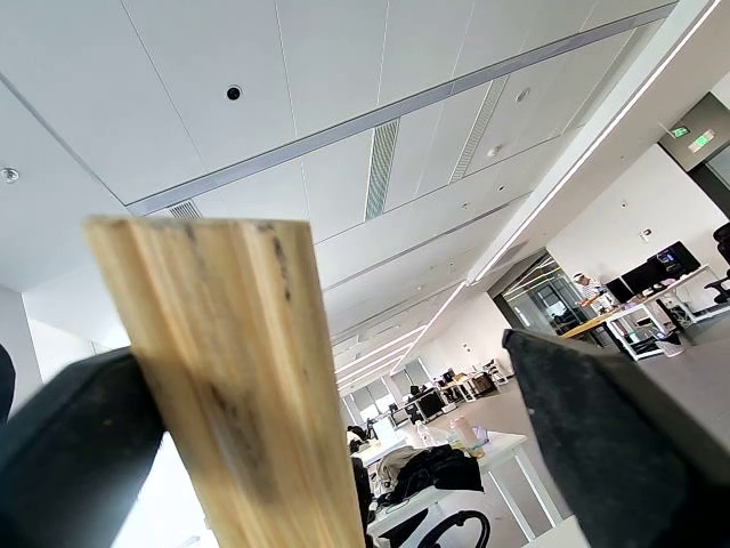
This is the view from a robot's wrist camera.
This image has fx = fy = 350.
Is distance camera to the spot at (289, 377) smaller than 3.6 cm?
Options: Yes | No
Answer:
No
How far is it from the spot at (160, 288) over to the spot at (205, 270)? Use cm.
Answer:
1.0 cm
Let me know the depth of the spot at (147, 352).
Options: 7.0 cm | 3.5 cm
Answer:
7.0 cm
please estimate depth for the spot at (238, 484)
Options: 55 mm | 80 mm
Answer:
80 mm
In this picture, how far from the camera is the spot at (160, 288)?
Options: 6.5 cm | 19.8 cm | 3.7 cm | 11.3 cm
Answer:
6.5 cm
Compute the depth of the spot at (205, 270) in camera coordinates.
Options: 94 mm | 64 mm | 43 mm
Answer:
64 mm
